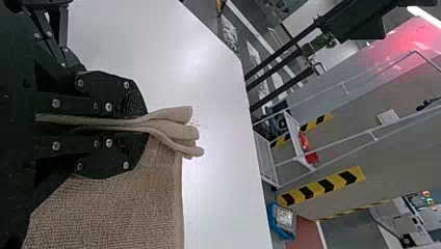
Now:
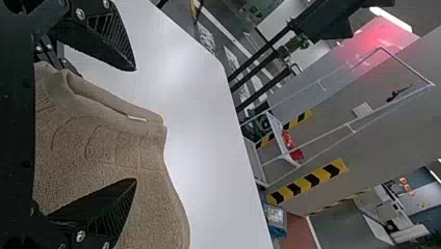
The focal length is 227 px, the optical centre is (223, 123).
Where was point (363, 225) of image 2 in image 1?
[377, 236]
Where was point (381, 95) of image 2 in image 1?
[410, 103]
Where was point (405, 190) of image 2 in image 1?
[427, 204]
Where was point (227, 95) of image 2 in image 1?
[242, 95]
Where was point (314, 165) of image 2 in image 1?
[330, 170]
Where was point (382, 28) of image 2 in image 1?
[419, 30]
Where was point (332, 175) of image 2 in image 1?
[348, 183]
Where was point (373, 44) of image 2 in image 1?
[408, 46]
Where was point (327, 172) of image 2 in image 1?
[342, 179]
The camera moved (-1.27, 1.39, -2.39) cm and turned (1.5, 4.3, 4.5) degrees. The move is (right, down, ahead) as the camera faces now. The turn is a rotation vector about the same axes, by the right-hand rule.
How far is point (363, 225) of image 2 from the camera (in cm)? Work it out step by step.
Match in image 1: (377, 236)
Lens distortion: small
With the camera's turn undone = (377, 236) rotated by (-1.5, -4.3, -4.5) degrees = (363, 226)
Disparity in y = 226 - 225 = 1 px, too small to triangulate
Estimated depth ≈ 485.9 cm
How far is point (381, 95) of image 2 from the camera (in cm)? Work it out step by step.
Match in image 1: (410, 103)
Lens distortion: small
With the camera's turn undone = (410, 103) rotated by (-1.5, -4.3, -4.5) degrees = (381, 97)
Disparity in y = 97 - 95 = 2 px, too small to triangulate
Estimated depth ≈ 188.5 cm
